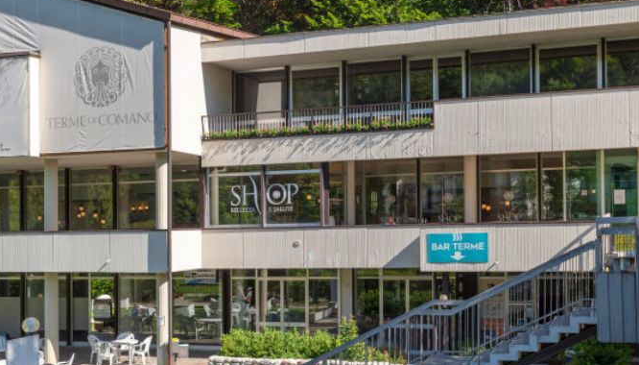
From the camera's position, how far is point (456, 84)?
88.0ft

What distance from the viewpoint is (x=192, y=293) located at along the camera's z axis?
96.2 feet

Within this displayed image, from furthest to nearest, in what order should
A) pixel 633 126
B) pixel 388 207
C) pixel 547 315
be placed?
pixel 388 207 > pixel 633 126 > pixel 547 315

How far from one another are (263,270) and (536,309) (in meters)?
13.6

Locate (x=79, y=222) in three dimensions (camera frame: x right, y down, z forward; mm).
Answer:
(-8530, 1398, 31857)

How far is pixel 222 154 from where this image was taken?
90.3 ft

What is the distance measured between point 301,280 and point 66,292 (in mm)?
9141

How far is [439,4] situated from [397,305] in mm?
20253

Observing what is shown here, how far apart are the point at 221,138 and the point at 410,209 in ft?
20.5

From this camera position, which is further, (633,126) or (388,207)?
(388,207)

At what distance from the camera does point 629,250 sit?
42.9 feet

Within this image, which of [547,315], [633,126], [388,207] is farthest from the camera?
[388,207]

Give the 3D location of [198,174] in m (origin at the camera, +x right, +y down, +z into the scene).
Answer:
(-3.85, -0.27, 28.29)

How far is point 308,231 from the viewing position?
86.4 ft

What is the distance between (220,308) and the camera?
29.1 m

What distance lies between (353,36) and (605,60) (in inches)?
292

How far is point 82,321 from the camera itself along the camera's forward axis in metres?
31.5

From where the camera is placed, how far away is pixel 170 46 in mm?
25987

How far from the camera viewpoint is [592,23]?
77.3ft

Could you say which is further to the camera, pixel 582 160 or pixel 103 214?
pixel 103 214

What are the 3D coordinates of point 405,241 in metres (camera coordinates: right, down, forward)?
(2.45, 1.67, 25.18)

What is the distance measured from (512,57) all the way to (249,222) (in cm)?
954
